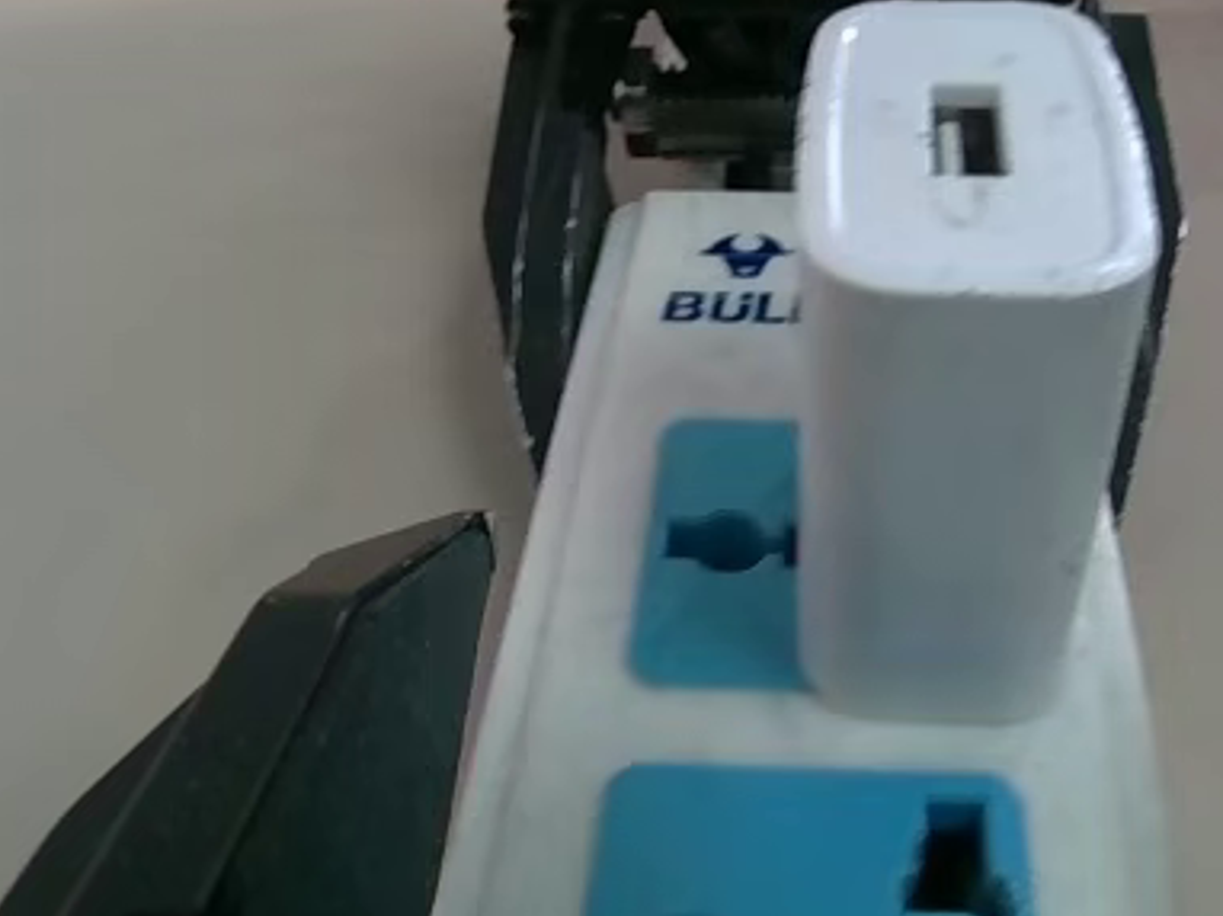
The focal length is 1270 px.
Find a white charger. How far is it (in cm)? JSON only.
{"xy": [981, 347], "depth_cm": 7.8}
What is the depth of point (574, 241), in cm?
16.0
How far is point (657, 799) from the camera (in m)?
0.098
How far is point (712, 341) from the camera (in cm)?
14.0
